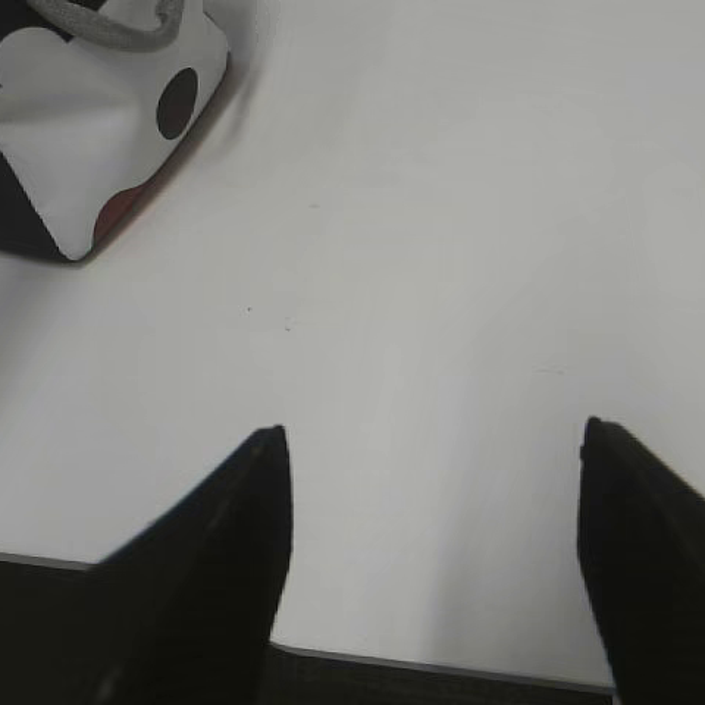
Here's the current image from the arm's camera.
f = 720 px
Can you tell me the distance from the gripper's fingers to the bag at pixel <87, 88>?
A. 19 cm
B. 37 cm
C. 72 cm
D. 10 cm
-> B.
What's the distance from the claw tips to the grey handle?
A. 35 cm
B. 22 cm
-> A.
